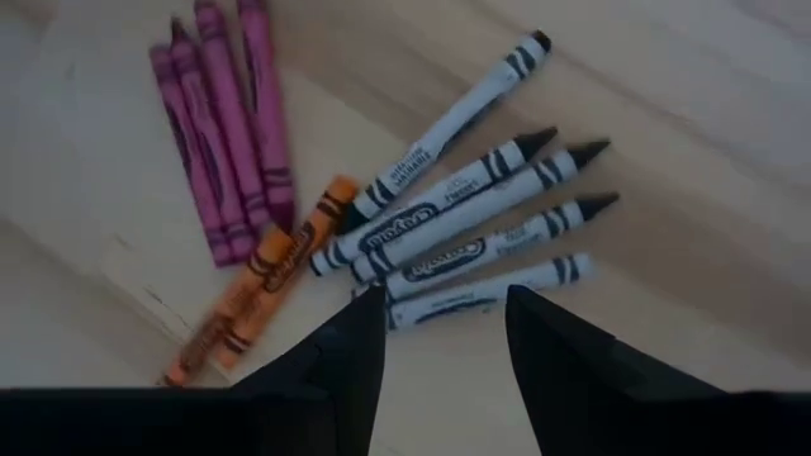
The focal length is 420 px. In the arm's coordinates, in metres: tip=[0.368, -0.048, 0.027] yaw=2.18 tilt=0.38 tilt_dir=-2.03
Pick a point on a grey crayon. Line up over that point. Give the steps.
Grey crayon: at (555, 169)
Going straight down, the gripper lands at: (455, 282)
Error right in the image: about 0.032 m
Error up in the image: about 0.037 m
Image right, in the arm's axes = (cos(yaw), sin(yaw)) = (cos(2.18), sin(2.18)) = (-0.572, 0.820)
Image up, in the arm's axes = (-sin(yaw), cos(yaw)) = (-0.820, -0.572)
Move = error right * image right + error up * image up = 0.032 * (-0.572, 0.820) + 0.037 * (-0.820, -0.572) = (-0.049, 0.005) m
Goal = tip + move = (0.368, -0.048) + (-0.049, 0.005) = (0.319, -0.043) m
Distance to move = sqrt((-0.049)^2 + 0.005^2) = 0.049 m
Lined up to begin with (within 0.02 m)? 0.049 >= 0.02, so no
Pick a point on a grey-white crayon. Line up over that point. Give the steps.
Grey-white crayon: at (508, 157)
Going straight down, the gripper lands at: (455, 282)
Error right in the image: about 0.018 m
Error up in the image: about 0.041 m
Image right, in the arm's axes = (cos(yaw), sin(yaw)) = (cos(2.18), sin(2.18)) = (-0.572, 0.820)
Image up, in the arm's axes = (-sin(yaw), cos(yaw)) = (-0.820, -0.572)
Move = error right * image right + error up * image up = 0.018 * (-0.572, 0.820) + 0.041 * (-0.820, -0.572) = (-0.044, -0.009) m
Goal = tip + move = (0.368, -0.048) + (-0.044, -0.009) = (0.324, -0.057) m
Distance to move = sqrt((-0.044)^2 + (-0.009)^2) = 0.045 m
Lined up to begin with (within 0.02 m)? 0.045 >= 0.02, so no
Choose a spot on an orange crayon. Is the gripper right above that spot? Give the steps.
Orange crayon: at (313, 233)
Going straight down, the gripper lands at: (455, 282)
Error right in the image: about -0.048 m
Error up in the image: about 0.017 m
Image right, in the arm's axes = (cos(yaw), sin(yaw)) = (cos(2.18), sin(2.18)) = (-0.572, 0.820)
Image up, in the arm's axes = (-sin(yaw), cos(yaw)) = (-0.820, -0.572)
Move = error right * image right + error up * image up = -0.048 * (-0.572, 0.820) + 0.017 * (-0.820, -0.572) = (0.014, -0.049) m
Goal = tip + move = (0.368, -0.048) + (0.014, -0.049) = (0.382, -0.097) m
Distance to move = sqrt(0.014^2 + (-0.049)^2) = 0.051 m
Lined up (within 0.02 m)? 0.051 >= 0.02, so no
